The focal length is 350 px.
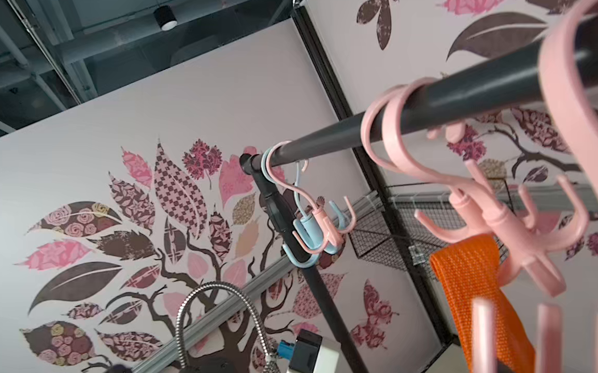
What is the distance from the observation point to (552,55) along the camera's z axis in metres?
0.10

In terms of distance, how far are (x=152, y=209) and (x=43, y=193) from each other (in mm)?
194

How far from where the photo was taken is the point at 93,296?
0.70 m

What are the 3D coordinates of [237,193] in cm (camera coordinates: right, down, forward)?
(-14.6, 1.3, 82.4)

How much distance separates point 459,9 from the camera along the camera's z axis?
0.56m

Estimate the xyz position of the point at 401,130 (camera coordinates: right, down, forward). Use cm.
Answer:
(5.0, -2.6, 16.8)

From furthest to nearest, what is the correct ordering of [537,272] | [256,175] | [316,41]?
[316,41], [256,175], [537,272]

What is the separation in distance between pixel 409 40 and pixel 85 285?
2.551ft

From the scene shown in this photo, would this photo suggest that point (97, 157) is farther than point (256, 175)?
Yes

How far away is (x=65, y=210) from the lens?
0.69 m

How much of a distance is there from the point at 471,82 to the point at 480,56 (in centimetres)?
53.0

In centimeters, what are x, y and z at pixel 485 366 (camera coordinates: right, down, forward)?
(4.5, 4.0, 8.3)

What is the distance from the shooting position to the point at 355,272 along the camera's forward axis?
936mm

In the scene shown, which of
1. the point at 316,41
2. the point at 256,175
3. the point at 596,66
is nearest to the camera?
the point at 596,66

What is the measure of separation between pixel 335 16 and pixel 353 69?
11.9cm

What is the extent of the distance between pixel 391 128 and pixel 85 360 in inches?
30.74

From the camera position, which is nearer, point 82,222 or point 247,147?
point 82,222

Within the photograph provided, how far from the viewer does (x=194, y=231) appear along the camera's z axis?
0.78 meters

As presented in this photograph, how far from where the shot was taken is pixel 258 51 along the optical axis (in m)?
0.86

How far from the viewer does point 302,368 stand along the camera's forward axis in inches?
13.53

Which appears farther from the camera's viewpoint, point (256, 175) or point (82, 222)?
point (82, 222)

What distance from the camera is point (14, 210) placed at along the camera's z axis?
0.66 m

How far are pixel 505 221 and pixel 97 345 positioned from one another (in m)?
0.78
